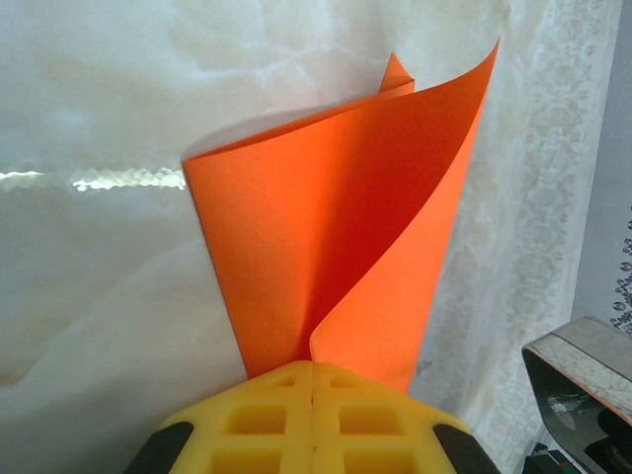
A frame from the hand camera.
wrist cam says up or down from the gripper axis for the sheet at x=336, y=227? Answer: Up, as the camera sees it.
